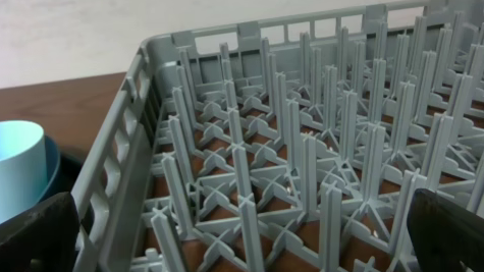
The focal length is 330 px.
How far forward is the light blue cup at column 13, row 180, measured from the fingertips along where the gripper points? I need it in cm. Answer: The light blue cup at column 13, row 180 is 14.2 cm ahead.
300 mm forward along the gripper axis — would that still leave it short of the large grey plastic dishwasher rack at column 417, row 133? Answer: No.
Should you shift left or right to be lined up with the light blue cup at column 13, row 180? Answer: Pretty sure it's left.
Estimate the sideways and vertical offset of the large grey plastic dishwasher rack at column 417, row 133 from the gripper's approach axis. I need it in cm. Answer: The gripper should go 19.4 cm to the right and 11.6 cm down.
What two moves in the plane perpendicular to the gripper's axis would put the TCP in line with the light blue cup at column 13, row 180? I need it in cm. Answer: The sideways and vertical offset from the gripper's axis to the light blue cup at column 13, row 180 is 18.6 cm to the left and 10.1 cm down.
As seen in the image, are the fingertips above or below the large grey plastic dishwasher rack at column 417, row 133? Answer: The fingertips appear below the large grey plastic dishwasher rack at column 417, row 133 in the image.
